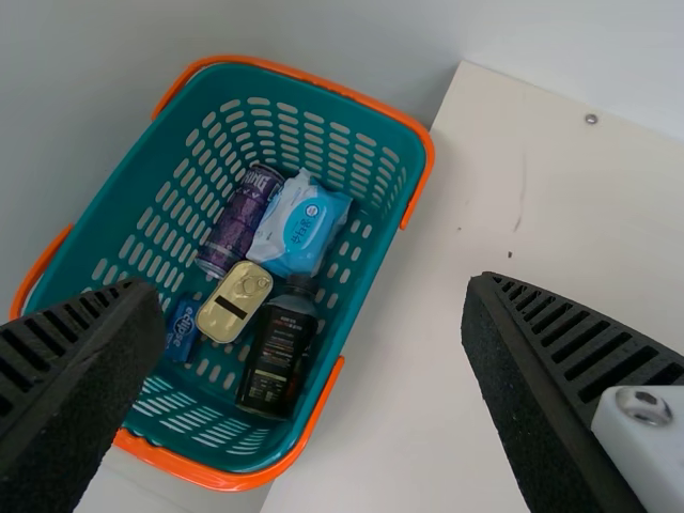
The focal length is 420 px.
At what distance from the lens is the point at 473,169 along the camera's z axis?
1.520ft

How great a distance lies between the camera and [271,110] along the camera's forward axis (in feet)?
1.631

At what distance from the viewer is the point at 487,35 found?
0.471 metres

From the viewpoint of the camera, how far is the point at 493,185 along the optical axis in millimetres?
457

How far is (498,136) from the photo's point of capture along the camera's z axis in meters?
0.479

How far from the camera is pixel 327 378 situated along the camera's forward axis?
0.327m

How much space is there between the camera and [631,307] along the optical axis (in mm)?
417

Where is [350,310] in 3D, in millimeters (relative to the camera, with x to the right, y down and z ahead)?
(7, 50, 347)

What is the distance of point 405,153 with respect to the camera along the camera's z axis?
0.425 metres

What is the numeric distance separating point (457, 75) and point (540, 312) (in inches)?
18.95

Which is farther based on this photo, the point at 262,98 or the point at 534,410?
the point at 262,98

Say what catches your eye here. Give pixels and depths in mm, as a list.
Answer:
- dark bottle (278, 362): 459 mm

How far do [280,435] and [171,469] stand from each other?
0.086 m

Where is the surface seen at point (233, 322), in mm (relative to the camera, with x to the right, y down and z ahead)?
(-129, 86, 495)

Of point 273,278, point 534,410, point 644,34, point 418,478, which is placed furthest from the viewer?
point 273,278

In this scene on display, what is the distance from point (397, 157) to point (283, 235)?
18.9cm

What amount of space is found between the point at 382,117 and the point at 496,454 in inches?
12.98

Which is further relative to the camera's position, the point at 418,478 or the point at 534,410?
the point at 418,478
